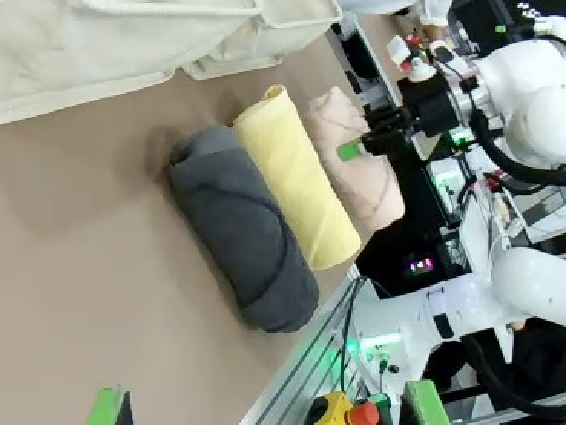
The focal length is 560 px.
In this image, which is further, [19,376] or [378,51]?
[378,51]

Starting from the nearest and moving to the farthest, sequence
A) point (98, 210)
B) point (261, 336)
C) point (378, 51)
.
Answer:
point (98, 210) → point (261, 336) → point (378, 51)

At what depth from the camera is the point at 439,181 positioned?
202.5cm

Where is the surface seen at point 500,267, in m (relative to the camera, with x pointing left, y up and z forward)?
(-0.384, -0.092, 0.926)

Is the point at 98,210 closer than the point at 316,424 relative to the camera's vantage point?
Yes

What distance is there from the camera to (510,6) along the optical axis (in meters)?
3.910

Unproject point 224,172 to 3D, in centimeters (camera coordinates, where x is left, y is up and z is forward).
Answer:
(5.2, 3.6, 49.4)

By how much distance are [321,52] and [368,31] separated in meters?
1.034

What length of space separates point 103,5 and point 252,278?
284 mm

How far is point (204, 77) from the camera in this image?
64.1 centimetres

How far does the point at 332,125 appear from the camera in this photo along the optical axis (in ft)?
2.582

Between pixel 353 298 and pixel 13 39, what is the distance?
891mm

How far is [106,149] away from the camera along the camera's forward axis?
468 millimetres

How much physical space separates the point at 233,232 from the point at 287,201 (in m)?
0.150

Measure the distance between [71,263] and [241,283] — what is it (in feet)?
0.568

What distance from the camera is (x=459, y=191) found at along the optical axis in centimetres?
205.2

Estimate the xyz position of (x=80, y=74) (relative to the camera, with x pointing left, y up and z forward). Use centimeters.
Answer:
(14.7, 10.3, 38.2)

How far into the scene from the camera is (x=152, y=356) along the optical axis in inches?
16.70

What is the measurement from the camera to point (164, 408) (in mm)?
413

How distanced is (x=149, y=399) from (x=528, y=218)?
117.51 inches

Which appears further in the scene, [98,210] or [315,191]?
[315,191]

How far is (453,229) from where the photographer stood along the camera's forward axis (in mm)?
2041

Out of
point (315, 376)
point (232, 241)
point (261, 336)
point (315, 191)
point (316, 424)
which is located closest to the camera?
point (232, 241)
